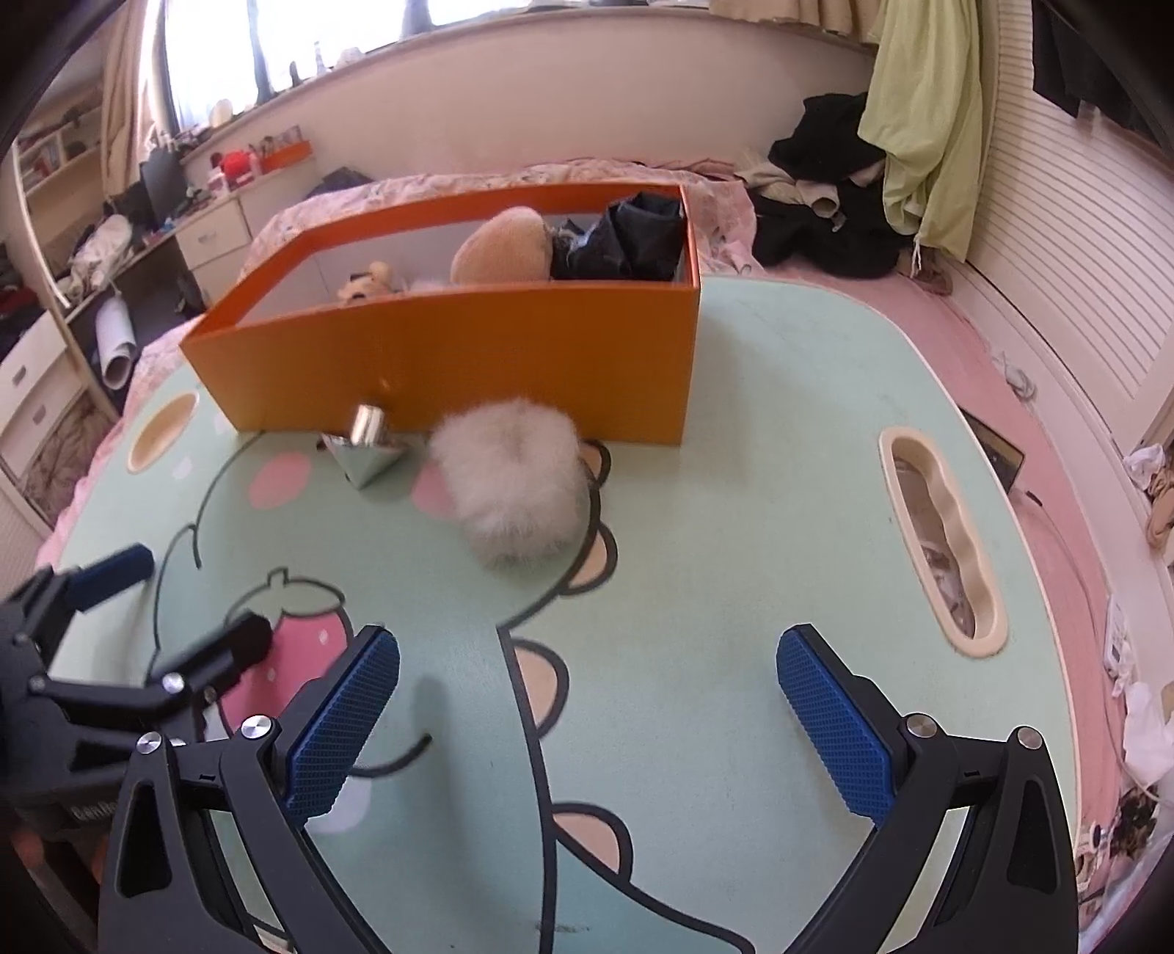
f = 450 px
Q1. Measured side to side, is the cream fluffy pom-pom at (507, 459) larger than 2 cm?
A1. Yep

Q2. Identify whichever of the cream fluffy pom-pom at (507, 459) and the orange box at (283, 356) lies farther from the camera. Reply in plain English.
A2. Between the cream fluffy pom-pom at (507, 459) and the orange box at (283, 356), the one lying at greater depth is the orange box.

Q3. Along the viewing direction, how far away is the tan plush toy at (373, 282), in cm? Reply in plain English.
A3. The tan plush toy at (373, 282) appears at a camera distance of 23.8 cm.

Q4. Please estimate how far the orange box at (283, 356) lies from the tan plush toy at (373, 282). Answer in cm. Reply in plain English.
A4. The real-world distance between the orange box at (283, 356) and the tan plush toy at (373, 282) is approximately 10.1 cm.

